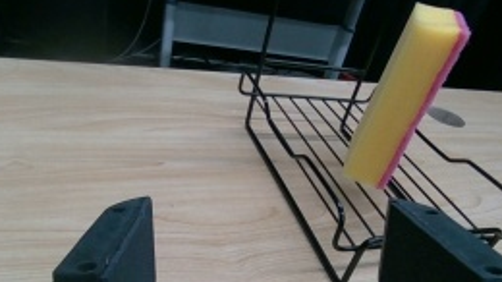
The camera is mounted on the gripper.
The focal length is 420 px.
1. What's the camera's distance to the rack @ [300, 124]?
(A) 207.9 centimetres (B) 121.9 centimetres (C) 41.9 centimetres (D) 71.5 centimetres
(C)
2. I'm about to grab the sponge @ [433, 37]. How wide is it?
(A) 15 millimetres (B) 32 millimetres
(B)
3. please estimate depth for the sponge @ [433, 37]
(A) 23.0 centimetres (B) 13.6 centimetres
(A)
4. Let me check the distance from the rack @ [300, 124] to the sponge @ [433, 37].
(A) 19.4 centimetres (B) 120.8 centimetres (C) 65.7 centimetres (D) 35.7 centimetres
(A)
